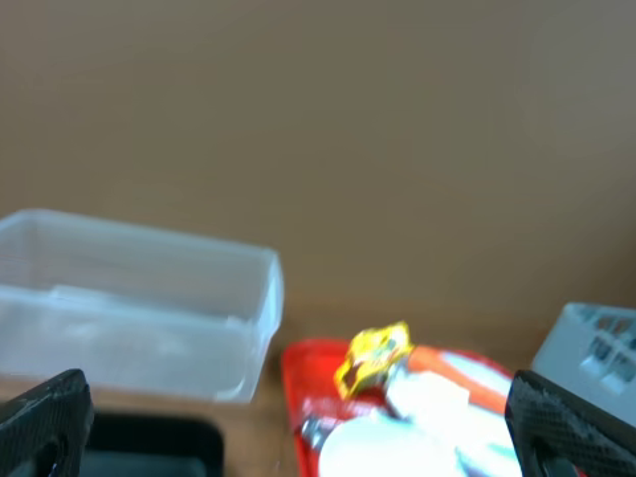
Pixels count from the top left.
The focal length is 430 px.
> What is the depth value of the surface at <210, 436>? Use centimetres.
33.9 cm
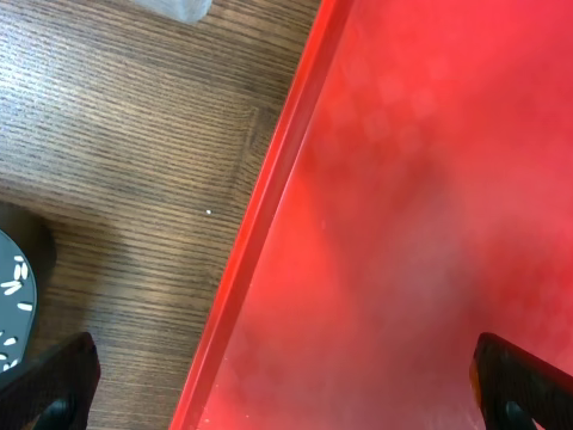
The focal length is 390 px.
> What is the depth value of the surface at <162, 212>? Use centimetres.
16.2 cm
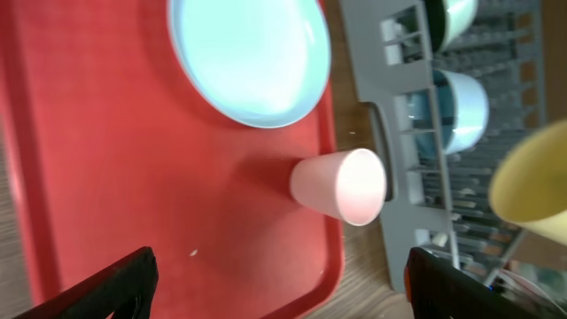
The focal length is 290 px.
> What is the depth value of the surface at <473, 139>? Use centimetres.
35.0 cm
